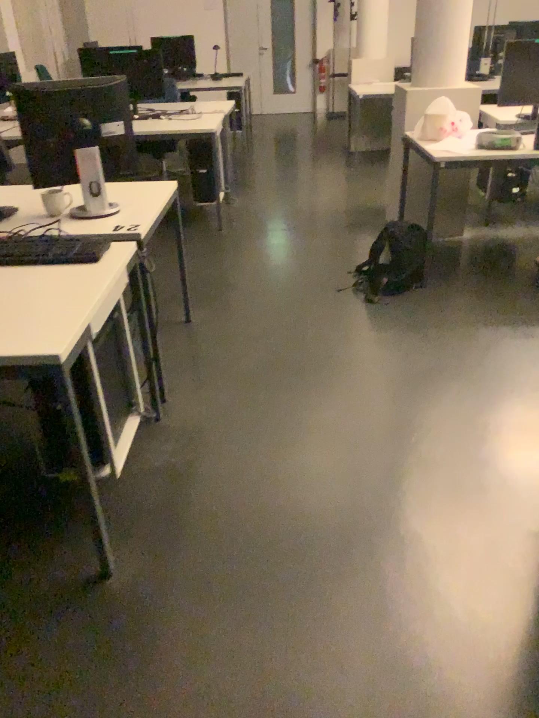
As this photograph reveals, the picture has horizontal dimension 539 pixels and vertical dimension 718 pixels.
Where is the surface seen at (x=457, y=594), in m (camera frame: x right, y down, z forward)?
(0.51, 0.66, 1.61)

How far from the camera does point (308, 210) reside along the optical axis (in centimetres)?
494

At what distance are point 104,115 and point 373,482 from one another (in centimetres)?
169

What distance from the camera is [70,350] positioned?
1412mm

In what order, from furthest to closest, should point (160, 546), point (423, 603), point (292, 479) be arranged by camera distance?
1. point (292, 479)
2. point (160, 546)
3. point (423, 603)

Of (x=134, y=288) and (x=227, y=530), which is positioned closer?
(x=227, y=530)

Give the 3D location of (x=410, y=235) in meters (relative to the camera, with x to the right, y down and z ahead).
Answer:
(0.79, -0.65, 3.30)

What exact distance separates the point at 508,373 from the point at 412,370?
0.41 metres

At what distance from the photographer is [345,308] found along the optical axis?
322cm

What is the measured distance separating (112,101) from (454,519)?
1.94 m

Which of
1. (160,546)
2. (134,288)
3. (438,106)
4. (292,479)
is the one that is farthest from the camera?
(438,106)

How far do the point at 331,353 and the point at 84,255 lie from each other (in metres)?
1.29

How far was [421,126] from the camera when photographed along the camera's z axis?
3.70 metres

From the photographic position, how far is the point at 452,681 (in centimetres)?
139

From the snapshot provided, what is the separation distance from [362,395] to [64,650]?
1459 mm

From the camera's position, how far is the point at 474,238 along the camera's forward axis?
403cm

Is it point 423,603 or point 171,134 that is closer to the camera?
point 423,603

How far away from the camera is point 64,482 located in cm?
200

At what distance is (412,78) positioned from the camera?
3879mm

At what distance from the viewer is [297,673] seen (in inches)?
56.2

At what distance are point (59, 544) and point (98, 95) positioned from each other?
1611mm

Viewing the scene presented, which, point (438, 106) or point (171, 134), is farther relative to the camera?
point (171, 134)

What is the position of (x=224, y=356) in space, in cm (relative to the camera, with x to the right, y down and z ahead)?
(-21, 2, 282)
